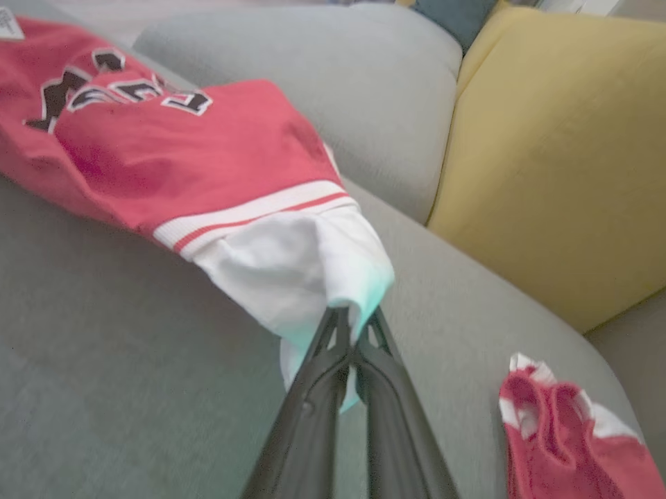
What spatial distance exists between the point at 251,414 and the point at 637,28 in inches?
22.17

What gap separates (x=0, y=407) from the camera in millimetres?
137

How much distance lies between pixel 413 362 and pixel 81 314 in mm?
201

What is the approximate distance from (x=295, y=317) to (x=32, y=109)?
21.0 cm

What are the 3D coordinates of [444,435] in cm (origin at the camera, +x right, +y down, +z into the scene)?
(7.2, 12.1, 20.8)

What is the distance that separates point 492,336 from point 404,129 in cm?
46.2

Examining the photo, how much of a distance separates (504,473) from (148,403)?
21.9 cm

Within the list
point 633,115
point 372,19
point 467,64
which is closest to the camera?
point 633,115

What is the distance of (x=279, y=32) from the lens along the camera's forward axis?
682mm

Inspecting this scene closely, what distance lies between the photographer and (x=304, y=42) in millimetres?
700

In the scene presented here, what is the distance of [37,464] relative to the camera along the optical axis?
130 millimetres

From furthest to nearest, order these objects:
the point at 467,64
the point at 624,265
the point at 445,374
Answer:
the point at 467,64, the point at 624,265, the point at 445,374

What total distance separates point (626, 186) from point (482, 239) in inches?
7.04

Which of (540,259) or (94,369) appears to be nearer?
(94,369)

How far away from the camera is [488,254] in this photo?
502 millimetres

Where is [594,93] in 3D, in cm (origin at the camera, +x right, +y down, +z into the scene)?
(29.7, -17.8, 38.0)

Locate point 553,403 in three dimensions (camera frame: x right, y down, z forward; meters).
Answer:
(0.151, 0.105, 0.218)

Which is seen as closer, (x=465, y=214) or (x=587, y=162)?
(x=587, y=162)

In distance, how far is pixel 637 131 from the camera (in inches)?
14.39

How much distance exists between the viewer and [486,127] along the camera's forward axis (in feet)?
2.03

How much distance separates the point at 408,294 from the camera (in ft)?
0.94

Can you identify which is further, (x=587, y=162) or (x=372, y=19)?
(x=372, y=19)

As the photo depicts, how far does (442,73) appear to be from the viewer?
4.081ft
